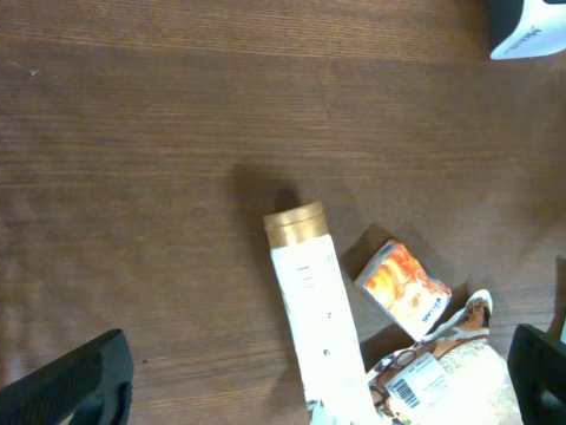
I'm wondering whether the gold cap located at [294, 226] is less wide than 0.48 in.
No.
